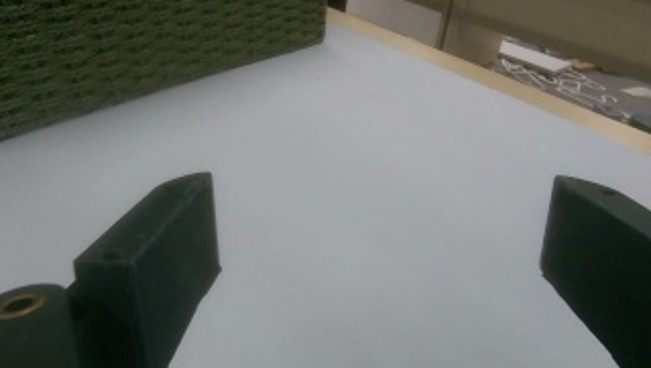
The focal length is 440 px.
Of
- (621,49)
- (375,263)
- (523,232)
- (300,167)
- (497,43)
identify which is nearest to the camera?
(375,263)

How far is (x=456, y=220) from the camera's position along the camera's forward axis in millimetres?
303

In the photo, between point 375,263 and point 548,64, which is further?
point 548,64

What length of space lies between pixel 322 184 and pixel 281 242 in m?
0.07

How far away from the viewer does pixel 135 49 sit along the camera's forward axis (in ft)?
1.22

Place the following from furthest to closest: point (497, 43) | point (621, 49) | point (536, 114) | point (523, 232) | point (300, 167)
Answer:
point (497, 43), point (621, 49), point (536, 114), point (300, 167), point (523, 232)

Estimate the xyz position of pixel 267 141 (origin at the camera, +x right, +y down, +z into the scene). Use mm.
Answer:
(-47, -35, 361)

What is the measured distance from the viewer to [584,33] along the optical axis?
4.816ft

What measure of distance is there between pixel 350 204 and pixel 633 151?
0.921 ft

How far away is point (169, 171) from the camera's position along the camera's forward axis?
1.052ft

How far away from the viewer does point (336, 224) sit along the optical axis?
0.29m

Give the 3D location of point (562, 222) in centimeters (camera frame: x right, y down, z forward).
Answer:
(5.1, 0.8, 9.4)

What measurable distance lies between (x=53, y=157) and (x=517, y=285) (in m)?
0.33

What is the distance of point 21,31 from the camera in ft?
1.01

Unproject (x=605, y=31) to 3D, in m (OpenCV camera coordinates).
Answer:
(0.938, -0.511, 1.425)

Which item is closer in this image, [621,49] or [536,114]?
[536,114]

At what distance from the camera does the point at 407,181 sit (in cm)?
33.3

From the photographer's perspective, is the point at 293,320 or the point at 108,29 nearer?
the point at 293,320

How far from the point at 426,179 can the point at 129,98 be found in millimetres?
265

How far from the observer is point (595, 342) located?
0.765 feet

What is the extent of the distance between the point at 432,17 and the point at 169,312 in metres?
2.11

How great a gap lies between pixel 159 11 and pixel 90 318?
0.36 meters

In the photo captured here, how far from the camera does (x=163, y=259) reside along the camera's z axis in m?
0.08
